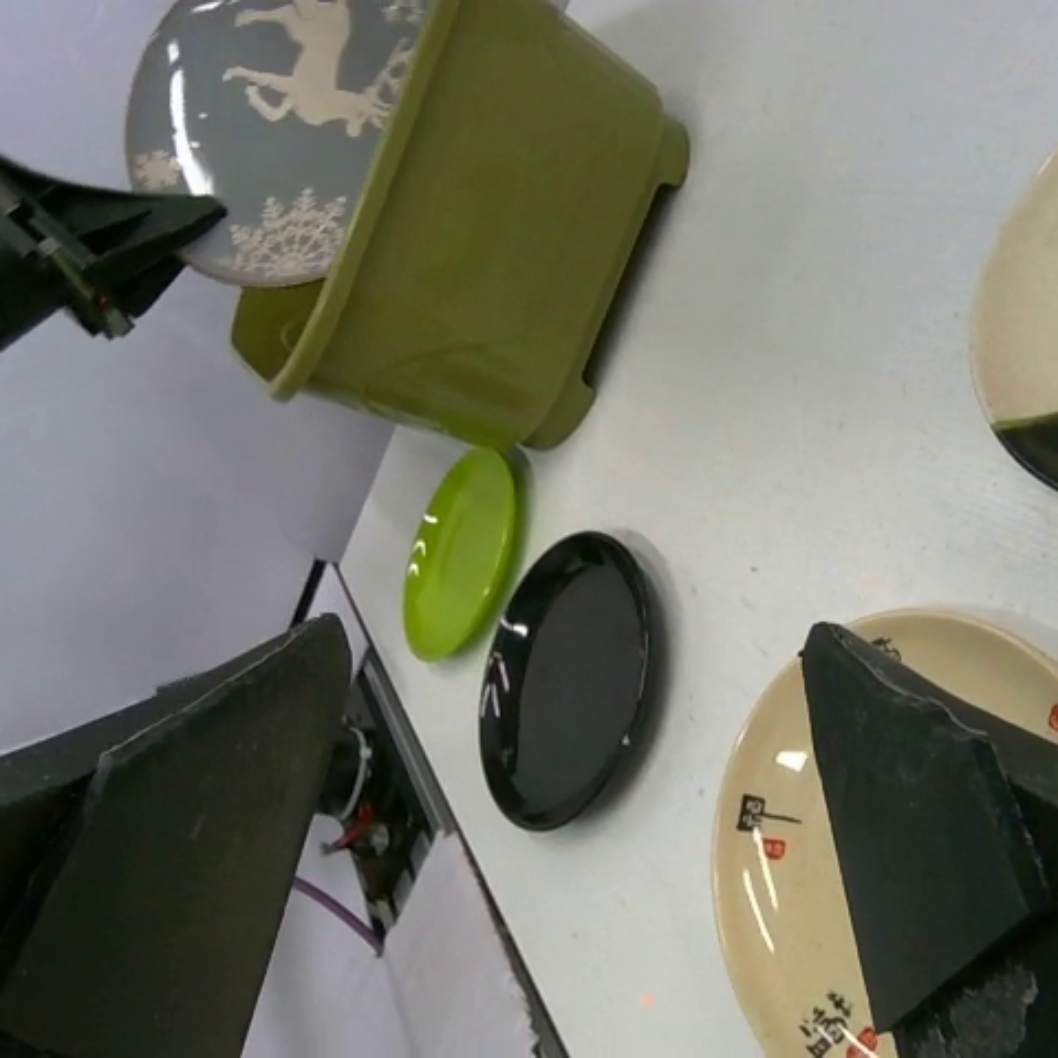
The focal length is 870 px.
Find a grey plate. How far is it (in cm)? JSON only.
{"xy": [261, 98], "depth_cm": 50.4}
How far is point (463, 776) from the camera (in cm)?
52.2
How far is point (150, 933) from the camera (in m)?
0.085
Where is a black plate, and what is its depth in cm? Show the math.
Position in the image: (563, 710)
Edge pixels: (555, 824), (576, 536)
Apparent span = sqrt((576 - 555)^2 + (824 - 536)^2) = 289 px
True span ≈ 14.6 cm
Distance from the camera = focal length * true span / apparent span = 870 * 14.6 / 289 = 44.0 cm
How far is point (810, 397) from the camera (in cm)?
36.7
